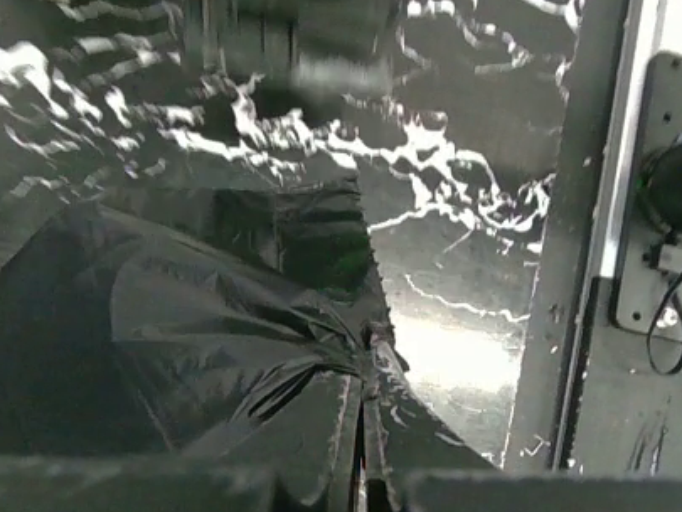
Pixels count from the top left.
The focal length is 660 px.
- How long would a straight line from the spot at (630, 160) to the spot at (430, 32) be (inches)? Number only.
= 6.5
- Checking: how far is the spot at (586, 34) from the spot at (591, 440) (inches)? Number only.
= 11.3
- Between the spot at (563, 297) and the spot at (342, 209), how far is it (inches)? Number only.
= 6.6
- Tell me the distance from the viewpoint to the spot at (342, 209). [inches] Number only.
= 16.5
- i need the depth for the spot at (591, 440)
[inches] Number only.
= 16.6
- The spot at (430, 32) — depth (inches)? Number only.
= 17.4
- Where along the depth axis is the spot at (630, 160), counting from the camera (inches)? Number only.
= 17.6
